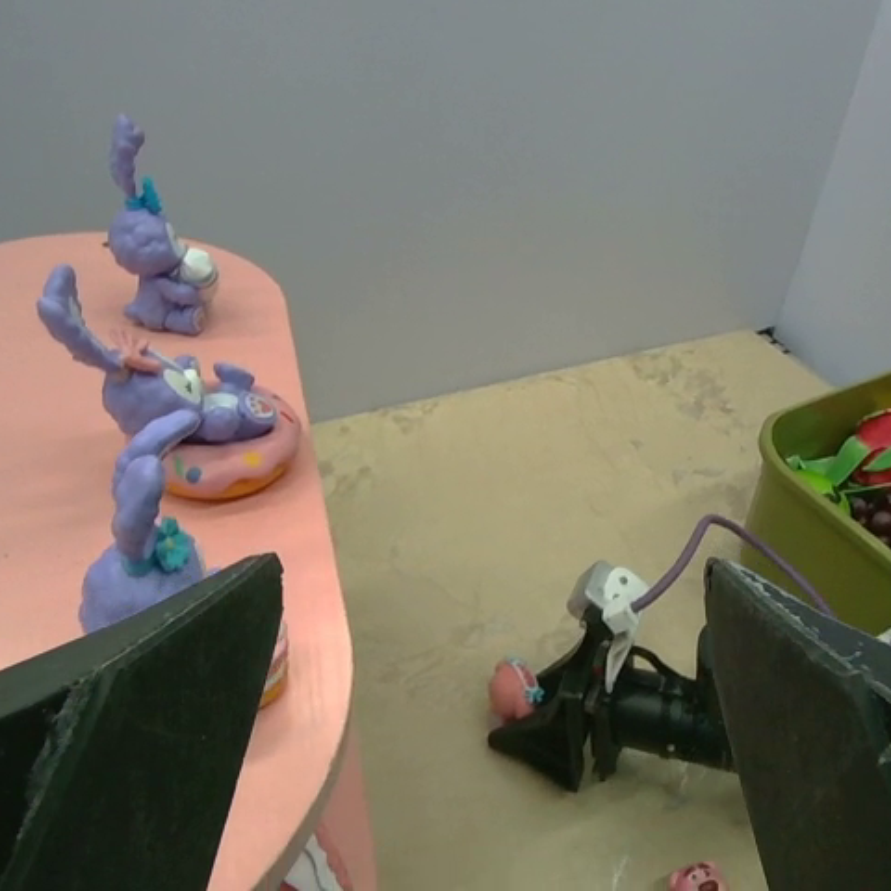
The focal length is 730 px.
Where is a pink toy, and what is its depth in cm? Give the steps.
Pixel: (515, 691)
Opposite edges: (490, 700), (535, 678)
Apparent span = √((535 − 490)² + (700 − 678)²) = 50 px
True span ≈ 3.9 cm
Depth = focal length × true span ÷ apparent span = 730 × 3.9 ÷ 50 = 56.9 cm
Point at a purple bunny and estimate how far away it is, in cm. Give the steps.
Pixel: (177, 273)
Opposite edges: (127, 117), (181, 334)
Apparent span = √((181 − 127)² + (334 − 117)²) = 224 px
True span ≈ 9.4 cm
Depth = focal length × true span ÷ apparent span = 730 × 9.4 ÷ 224 = 30.6 cm
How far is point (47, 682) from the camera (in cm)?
8.3
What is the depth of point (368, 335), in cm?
83.9
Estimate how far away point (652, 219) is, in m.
0.928
